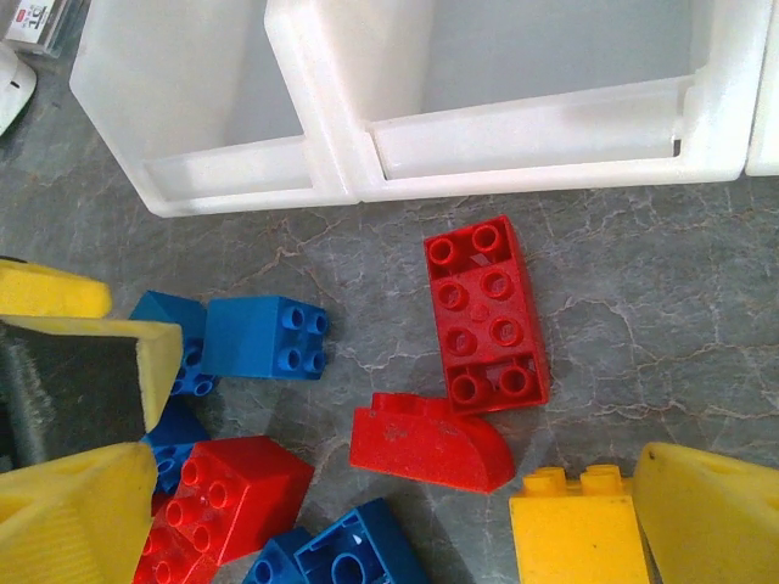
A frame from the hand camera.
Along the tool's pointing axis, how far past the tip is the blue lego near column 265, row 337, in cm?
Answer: 8.8 centimeters
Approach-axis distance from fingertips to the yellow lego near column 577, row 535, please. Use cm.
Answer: 1.3 centimeters
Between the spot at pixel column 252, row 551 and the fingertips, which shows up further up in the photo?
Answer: the fingertips
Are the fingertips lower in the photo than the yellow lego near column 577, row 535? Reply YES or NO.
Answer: NO
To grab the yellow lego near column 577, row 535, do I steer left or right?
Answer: right
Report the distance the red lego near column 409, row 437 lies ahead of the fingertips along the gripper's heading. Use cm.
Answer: 4.4 centimeters
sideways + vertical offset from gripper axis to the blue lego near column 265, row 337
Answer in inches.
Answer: left 2.0 inches / down 1.0 inches
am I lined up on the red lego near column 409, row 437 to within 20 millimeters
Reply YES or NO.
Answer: NO
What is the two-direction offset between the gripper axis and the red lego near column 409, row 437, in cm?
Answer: right 0.4 centimeters / down 3.4 centimeters
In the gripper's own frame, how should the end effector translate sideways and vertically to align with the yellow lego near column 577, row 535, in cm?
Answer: right 4.7 centimeters / down 3.8 centimeters
